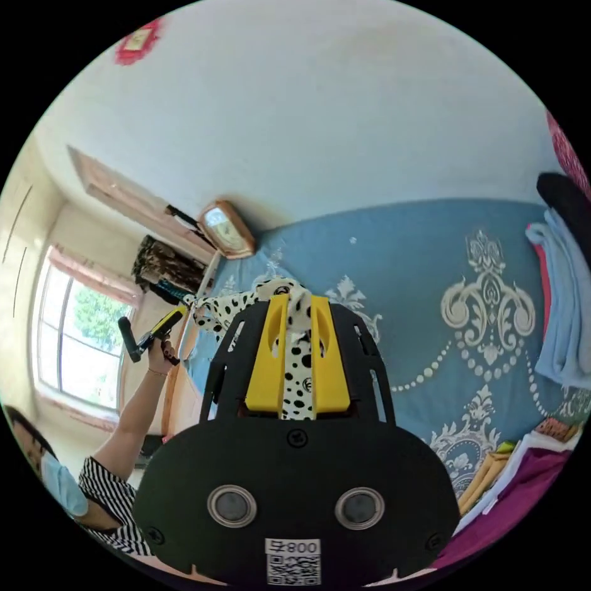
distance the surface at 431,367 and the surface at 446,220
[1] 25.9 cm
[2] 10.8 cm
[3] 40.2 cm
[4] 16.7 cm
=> 3
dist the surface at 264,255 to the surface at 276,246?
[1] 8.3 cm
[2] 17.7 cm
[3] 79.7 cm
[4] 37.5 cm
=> 1
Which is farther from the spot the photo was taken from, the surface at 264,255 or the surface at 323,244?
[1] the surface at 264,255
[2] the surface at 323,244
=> 1
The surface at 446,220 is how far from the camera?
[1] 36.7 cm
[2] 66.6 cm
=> 1
